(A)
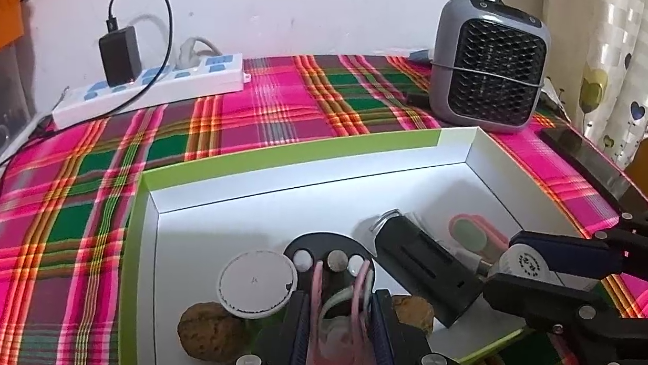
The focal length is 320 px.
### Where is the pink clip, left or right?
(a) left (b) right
b

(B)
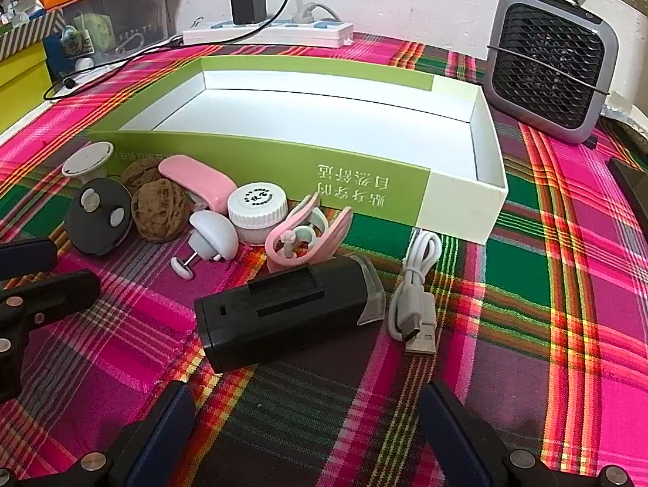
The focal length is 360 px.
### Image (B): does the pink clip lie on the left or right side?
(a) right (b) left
b

